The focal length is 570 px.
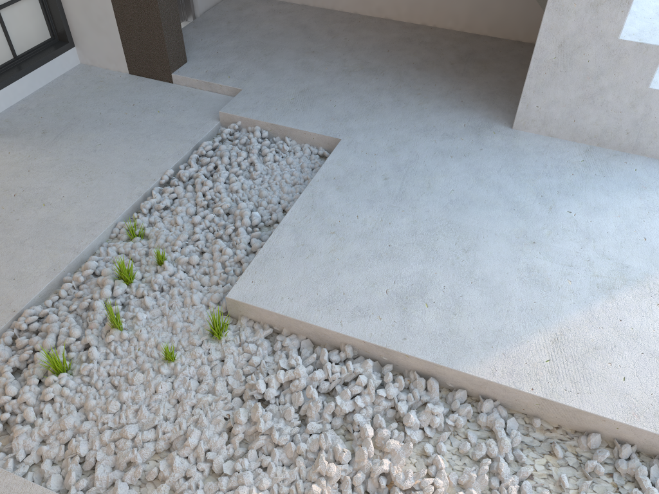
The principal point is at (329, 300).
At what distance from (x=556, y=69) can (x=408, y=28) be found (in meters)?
1.48

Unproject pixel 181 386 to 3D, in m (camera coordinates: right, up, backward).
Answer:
(-0.50, -0.29, -1.93)

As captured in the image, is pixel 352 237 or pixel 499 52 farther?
pixel 499 52

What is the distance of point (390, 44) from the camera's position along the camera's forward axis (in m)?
3.67

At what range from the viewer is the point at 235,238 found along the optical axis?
7.98ft

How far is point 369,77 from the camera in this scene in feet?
11.0

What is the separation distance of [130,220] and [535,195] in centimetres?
184

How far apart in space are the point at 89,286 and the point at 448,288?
1.41 m

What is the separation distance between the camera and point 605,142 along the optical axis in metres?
2.83

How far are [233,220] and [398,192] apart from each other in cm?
75

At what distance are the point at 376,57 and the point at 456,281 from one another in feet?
6.49

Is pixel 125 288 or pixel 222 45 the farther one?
pixel 222 45

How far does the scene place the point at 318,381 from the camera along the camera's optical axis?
194 cm

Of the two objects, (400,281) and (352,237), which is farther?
(352,237)

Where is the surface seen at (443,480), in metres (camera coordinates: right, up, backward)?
(0.34, -0.54, -1.71)

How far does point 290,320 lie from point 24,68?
237 cm

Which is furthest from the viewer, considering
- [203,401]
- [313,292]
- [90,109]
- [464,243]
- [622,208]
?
[90,109]

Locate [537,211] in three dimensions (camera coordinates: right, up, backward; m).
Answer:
(0.91, 0.39, -2.49)

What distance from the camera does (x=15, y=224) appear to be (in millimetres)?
2463

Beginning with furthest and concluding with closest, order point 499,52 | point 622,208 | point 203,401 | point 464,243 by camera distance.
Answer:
1. point 499,52
2. point 622,208
3. point 464,243
4. point 203,401

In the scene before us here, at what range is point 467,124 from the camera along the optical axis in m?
2.99

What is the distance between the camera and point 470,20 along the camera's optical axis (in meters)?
3.76

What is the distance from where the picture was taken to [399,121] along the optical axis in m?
3.00
